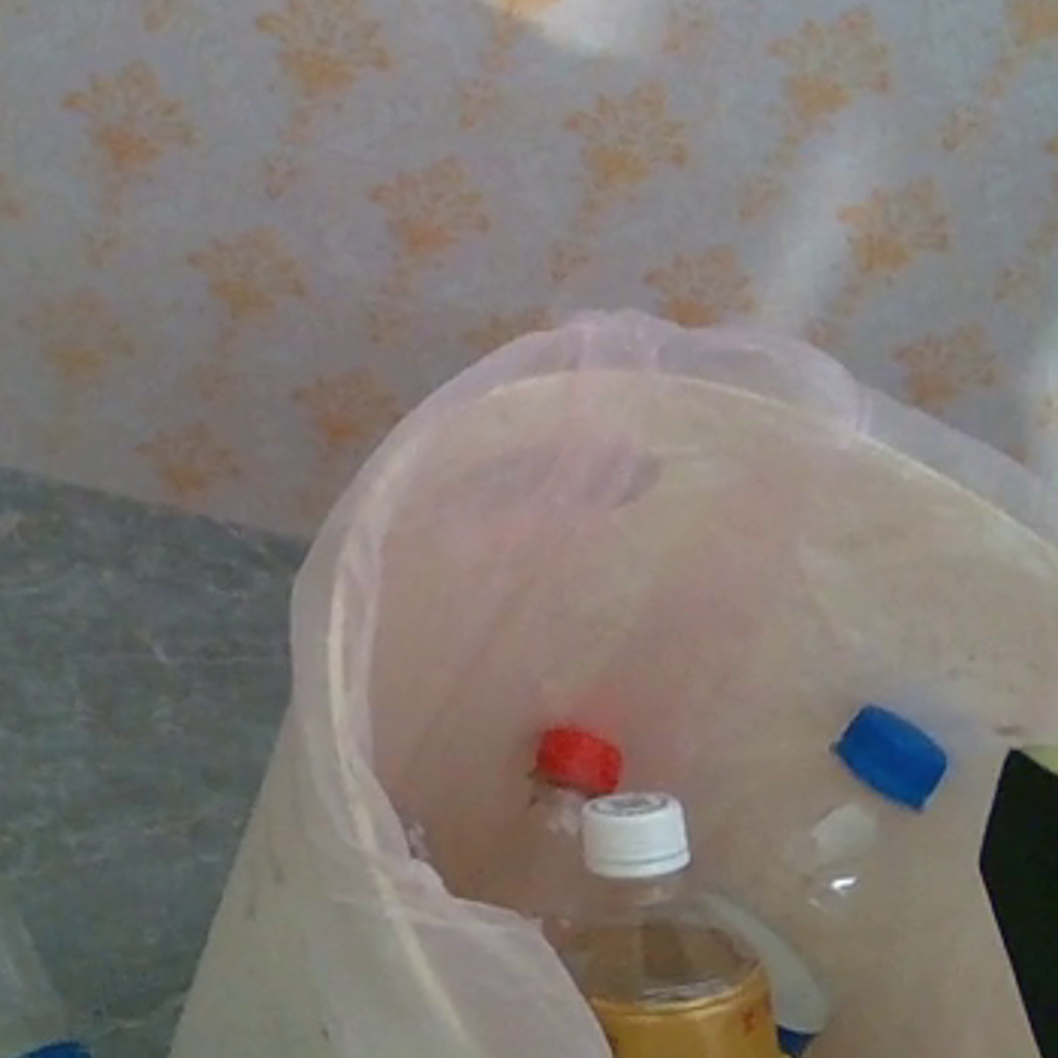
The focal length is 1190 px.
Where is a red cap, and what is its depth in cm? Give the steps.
Pixel: (577, 761)
Opposite edges: (541, 746), (618, 774)
Size in pixels = √((618 - 541)² + (774 - 746)²) = 82 px
Actual size ≈ 2.9 cm
Depth = focal length × actual size / size in pixels = 1190 × 2.9 / 82 = 42.1 cm
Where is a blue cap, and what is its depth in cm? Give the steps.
Pixel: (887, 749)
Opposite edges: (871, 788), (913, 725)
Size in pixels = √((913 - 871)² + (788 - 725)²) = 76 px
Actual size ≈ 2.4 cm
Depth = focal length × actual size / size in pixels = 1190 × 2.4 / 76 = 37.6 cm
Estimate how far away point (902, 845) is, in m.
0.368
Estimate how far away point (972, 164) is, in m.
0.545
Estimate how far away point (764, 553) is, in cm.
38.4
